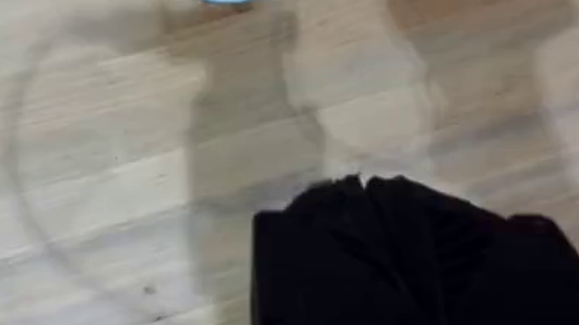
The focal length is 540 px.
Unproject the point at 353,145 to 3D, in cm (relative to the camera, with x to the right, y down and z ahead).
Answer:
(5.4, -1.5, 46.4)

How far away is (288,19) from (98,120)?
0.568 ft

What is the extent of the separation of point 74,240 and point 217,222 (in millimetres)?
118

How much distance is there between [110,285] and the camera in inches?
17.35

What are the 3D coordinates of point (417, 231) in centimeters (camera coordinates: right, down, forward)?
(3.9, 2.1, 17.0)

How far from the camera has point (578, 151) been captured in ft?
1.670

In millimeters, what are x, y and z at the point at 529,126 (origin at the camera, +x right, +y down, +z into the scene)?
(210, -32, 495)

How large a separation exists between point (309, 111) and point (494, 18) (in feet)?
0.578

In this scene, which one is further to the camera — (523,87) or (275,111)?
(523,87)

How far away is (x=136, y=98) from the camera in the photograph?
420 mm

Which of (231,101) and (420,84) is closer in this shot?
(231,101)

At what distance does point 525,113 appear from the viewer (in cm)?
49.2

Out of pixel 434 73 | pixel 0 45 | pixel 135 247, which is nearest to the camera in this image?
pixel 0 45

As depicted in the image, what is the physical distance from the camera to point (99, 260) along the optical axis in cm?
43.6

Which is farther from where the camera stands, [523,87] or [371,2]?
[523,87]

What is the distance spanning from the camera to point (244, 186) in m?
0.451

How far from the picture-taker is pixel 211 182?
444 mm

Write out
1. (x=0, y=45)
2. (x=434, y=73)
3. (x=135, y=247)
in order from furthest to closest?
(x=434, y=73) → (x=135, y=247) → (x=0, y=45)

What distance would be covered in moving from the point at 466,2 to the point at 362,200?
0.344 m

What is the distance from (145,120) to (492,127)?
299mm

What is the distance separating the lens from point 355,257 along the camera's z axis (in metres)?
0.155

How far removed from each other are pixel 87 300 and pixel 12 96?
17.7 centimetres

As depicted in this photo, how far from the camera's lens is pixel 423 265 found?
0.156m
